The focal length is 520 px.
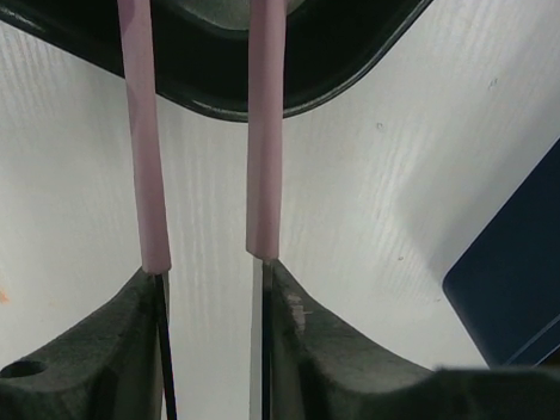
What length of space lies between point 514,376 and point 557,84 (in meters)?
0.20

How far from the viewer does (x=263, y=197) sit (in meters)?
0.11

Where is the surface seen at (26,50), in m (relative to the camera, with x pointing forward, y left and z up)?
(0.138, 0.072, 0.046)

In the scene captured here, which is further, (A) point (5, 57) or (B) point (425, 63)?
(B) point (425, 63)

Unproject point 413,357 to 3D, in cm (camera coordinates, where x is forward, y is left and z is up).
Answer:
(34.4, -8.4, -9.4)

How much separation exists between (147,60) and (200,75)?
3.7 cm

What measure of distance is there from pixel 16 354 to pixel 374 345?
8.27 inches

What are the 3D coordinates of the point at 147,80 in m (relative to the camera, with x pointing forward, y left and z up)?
(0.105, 0.028, 0.027)

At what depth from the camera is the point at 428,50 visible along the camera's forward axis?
0.583ft

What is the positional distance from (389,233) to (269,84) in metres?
0.15

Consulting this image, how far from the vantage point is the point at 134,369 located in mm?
74

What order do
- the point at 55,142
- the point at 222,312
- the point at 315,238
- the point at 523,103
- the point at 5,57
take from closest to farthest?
1. the point at 5,57
2. the point at 55,142
3. the point at 523,103
4. the point at 315,238
5. the point at 222,312

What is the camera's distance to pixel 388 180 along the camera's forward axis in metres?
0.22

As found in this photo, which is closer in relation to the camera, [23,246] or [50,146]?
[50,146]

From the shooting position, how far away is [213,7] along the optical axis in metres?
0.14

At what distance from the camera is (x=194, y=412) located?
0.32m

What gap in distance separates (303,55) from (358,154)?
0.06 m

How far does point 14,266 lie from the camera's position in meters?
0.20

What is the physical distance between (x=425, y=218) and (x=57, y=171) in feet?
0.53

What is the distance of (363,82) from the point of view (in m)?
0.18

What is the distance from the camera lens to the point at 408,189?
0.23 m

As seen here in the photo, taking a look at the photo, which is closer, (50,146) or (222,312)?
(50,146)

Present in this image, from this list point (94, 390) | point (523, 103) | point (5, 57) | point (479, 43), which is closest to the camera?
point (94, 390)
